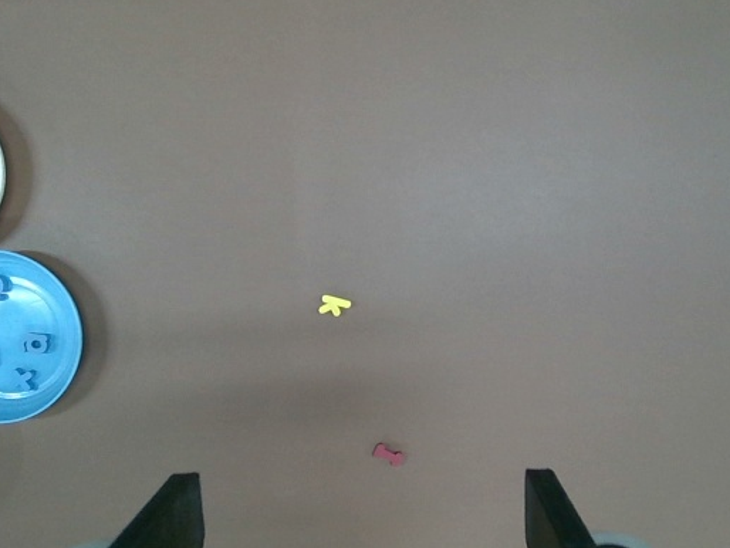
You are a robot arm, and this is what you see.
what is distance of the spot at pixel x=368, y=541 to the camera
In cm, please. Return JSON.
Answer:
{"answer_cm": 64.7}
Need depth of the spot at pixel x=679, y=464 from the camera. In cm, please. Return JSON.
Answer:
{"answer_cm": 61.2}
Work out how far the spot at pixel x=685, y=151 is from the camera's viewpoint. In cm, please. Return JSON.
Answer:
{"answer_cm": 59.4}
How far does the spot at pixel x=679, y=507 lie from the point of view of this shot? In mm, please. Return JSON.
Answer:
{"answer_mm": 615}
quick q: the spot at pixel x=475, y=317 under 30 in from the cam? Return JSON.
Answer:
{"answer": true}
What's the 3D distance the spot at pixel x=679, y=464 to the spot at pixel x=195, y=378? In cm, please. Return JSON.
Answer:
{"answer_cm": 57.5}
